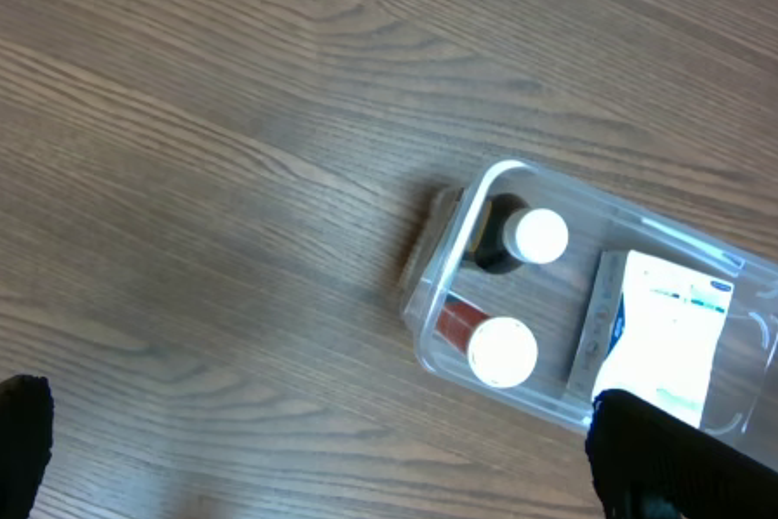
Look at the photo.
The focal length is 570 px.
hmm, the white cap at 534,235... left of my hand or right?
(a) left
(b) right
-> (b) right
Along the direction of approach, how far does the white cap at 534,235 lie ahead of the tips?
(a) 275 millimetres
(b) 194 millimetres
(c) 391 millimetres
(d) 136 millimetres
-> (b) 194 millimetres
